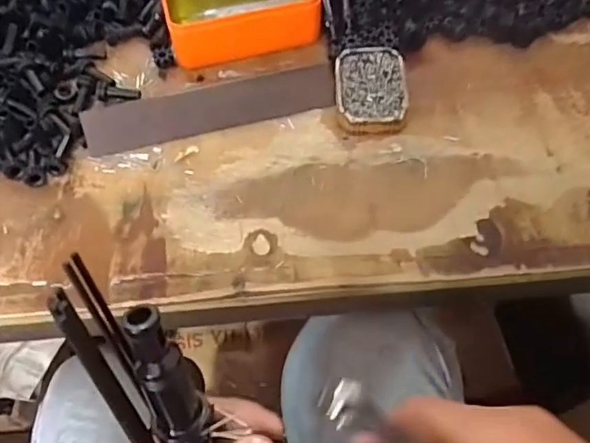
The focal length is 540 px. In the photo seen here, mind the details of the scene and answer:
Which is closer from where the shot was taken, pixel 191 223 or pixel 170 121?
pixel 191 223

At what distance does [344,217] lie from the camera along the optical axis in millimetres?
429

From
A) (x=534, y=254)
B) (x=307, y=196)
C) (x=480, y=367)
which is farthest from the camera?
(x=480, y=367)

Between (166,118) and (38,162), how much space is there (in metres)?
0.113

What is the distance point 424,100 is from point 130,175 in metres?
0.264

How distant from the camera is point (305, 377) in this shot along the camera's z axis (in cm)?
47.5

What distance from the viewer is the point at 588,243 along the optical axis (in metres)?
0.400

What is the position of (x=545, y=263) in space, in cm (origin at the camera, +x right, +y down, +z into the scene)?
(18.3, 3.1, 39.5)

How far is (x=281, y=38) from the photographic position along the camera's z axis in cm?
52.1

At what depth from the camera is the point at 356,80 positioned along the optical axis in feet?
1.587

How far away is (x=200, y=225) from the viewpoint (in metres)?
0.427

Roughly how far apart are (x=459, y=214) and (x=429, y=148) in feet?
0.218

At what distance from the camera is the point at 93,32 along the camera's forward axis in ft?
1.744

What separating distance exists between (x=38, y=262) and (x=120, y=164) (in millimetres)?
103

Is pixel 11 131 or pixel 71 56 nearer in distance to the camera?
pixel 11 131

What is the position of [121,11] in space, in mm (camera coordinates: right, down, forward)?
(-173, -210, 542)

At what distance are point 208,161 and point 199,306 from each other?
0.421 ft

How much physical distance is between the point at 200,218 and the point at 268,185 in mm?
62

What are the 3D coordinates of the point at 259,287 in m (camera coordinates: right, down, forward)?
(-0.026, 0.049, 0.399)

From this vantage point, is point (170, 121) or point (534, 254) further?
point (170, 121)

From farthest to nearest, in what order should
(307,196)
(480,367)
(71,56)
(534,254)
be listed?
(480,367) → (71,56) → (307,196) → (534,254)

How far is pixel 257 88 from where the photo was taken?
1.588ft

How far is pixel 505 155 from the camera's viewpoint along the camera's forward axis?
1.471 ft
